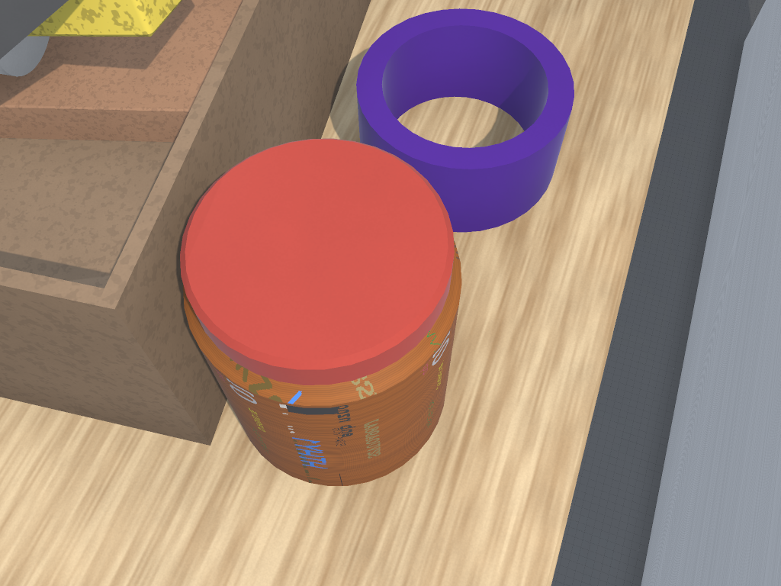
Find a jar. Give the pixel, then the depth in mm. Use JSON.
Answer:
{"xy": [326, 305], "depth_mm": 211}

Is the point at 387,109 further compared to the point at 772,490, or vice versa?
the point at 772,490

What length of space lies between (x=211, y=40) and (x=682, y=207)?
1.193 metres

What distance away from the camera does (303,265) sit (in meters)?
0.218

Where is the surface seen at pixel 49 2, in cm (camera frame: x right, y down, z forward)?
(-12.7, -10.8, 27.8)

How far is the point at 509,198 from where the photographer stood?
0.343m

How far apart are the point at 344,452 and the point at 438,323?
63mm

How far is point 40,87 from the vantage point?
372 millimetres

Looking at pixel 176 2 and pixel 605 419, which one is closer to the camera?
pixel 176 2

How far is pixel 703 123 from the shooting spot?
1.494 meters

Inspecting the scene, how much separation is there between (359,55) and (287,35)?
122 millimetres

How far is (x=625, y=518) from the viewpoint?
111.9cm

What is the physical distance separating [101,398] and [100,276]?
8.0 centimetres

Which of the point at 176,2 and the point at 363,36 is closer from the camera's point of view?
the point at 176,2

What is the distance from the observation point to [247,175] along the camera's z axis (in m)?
0.234

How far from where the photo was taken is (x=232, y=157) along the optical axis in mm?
270

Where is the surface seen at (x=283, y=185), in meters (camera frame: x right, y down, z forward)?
(-0.033, -0.033, 0.232)

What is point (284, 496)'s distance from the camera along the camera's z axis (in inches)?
11.78
